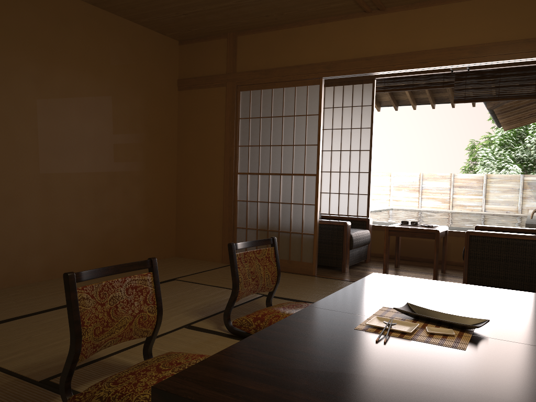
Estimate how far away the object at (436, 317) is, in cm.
190.5
